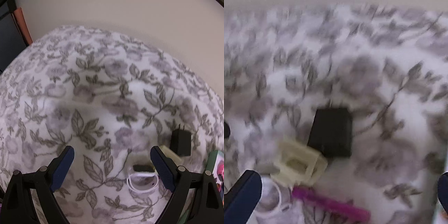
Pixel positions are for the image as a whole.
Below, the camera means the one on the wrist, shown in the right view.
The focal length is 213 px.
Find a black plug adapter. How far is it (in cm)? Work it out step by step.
Position in the image: (332, 131)
Opposite edges: (329, 160), (330, 107)
Size in the image = √((330 - 329)² + (160 - 107)²) = 53 px
True size ≈ 5.9 cm
Depth = focal length · true size / size in the image = 213 · 5.9 / 53 = 23.7 cm
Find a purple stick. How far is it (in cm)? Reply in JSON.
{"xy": [330, 204], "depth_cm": 18.6}
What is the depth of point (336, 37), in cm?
35.4
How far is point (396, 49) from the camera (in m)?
0.30
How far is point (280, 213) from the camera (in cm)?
20.6
